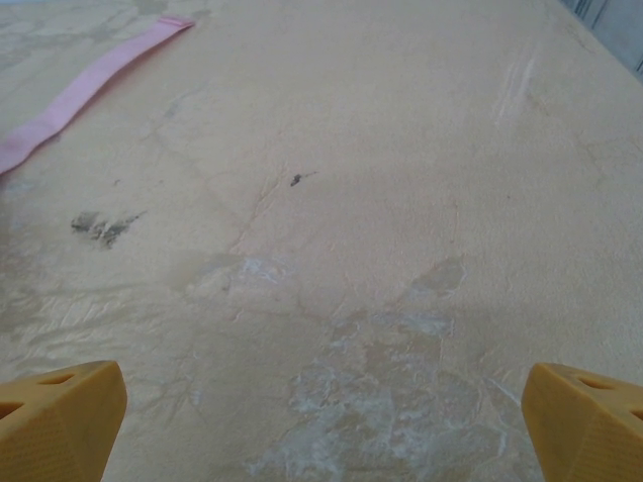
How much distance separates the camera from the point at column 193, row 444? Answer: 5.3 inches
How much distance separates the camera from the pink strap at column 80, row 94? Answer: 10.2 inches
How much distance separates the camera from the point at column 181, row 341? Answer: 6.2 inches
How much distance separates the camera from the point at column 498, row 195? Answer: 7.7 inches
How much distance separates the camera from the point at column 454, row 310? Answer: 6.3 inches
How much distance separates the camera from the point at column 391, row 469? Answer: 5.1 inches
